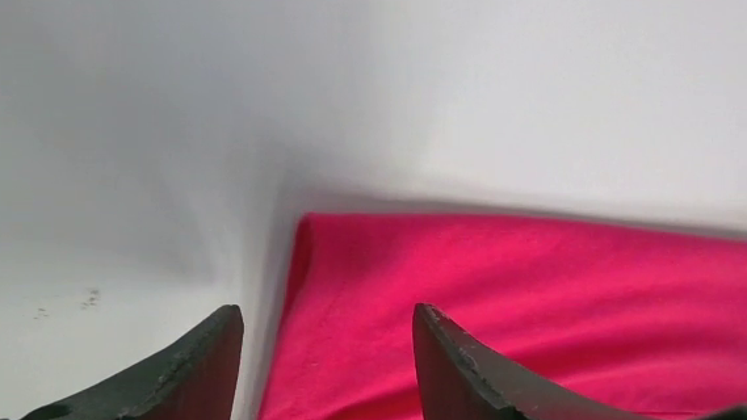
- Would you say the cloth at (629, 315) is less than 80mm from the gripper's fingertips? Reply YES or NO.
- NO
